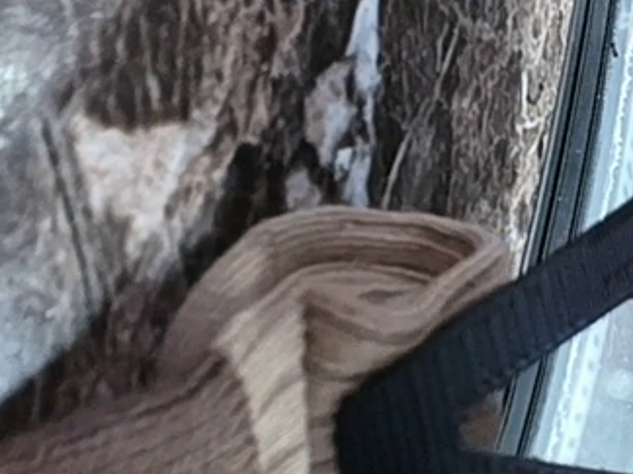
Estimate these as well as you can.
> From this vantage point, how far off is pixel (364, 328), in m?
~0.076m
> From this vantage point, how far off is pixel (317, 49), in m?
~0.088m
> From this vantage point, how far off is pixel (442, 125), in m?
~0.122m
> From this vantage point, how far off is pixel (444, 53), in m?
~0.119m
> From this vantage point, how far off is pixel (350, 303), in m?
~0.076m
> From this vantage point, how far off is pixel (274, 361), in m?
~0.070m
